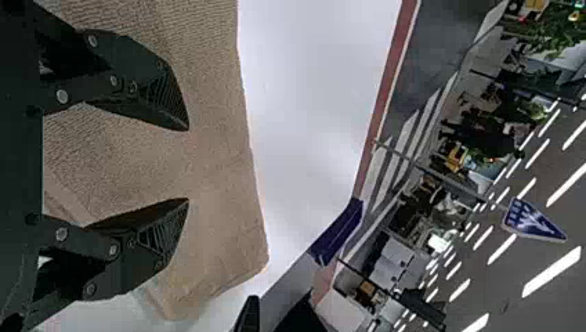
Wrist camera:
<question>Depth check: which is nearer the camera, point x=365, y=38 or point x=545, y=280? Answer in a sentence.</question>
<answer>Of point x=365, y=38 and point x=545, y=280, the lower depth value goes to point x=365, y=38.</answer>
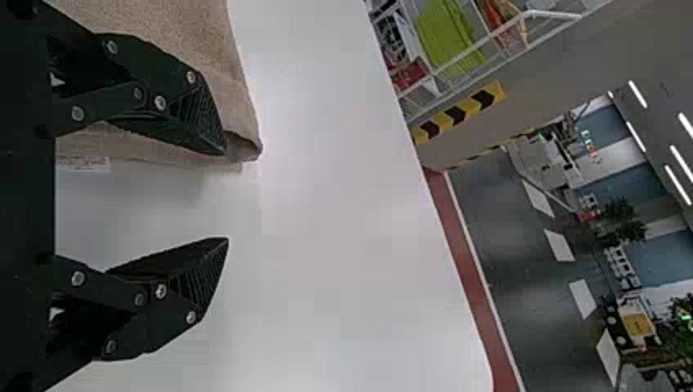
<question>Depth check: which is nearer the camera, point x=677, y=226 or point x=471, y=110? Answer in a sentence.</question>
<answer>Of point x=677, y=226 and point x=471, y=110, the lower depth value goes to point x=471, y=110.</answer>
